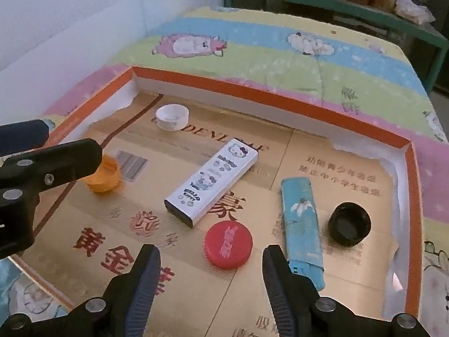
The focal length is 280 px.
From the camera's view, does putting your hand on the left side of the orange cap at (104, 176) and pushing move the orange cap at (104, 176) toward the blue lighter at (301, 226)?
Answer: yes
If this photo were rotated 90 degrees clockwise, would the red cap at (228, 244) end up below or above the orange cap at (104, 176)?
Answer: below
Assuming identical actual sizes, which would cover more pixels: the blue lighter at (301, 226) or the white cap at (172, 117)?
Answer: the blue lighter
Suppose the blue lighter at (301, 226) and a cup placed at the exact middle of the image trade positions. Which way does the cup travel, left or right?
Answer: right
